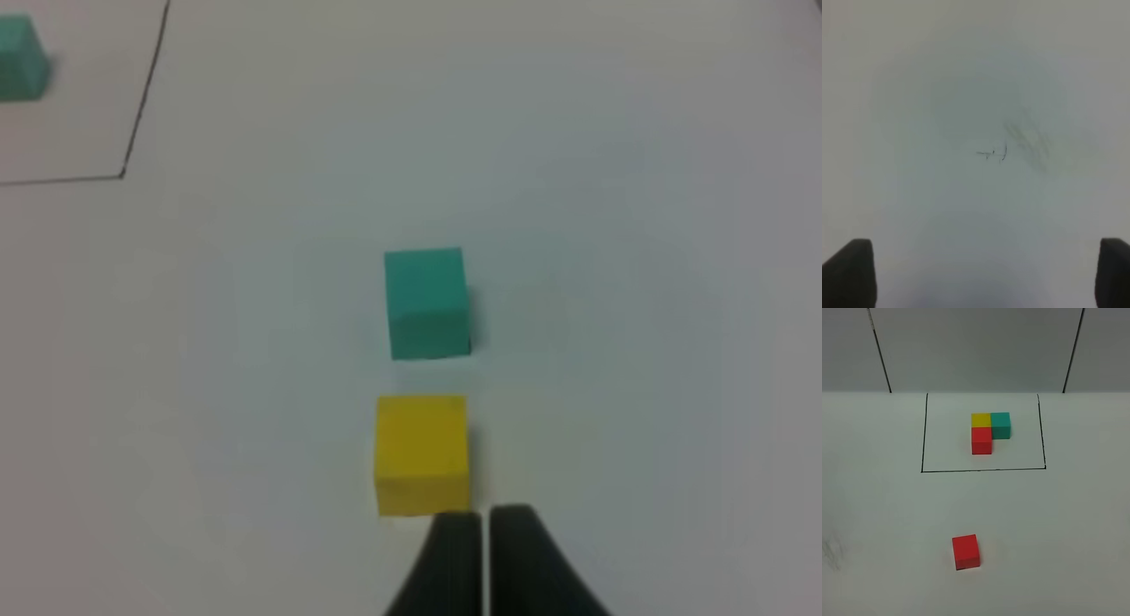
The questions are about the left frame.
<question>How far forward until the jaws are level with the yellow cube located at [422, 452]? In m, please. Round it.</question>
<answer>0.22m</answer>
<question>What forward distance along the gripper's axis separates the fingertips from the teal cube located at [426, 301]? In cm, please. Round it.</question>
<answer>29cm</answer>
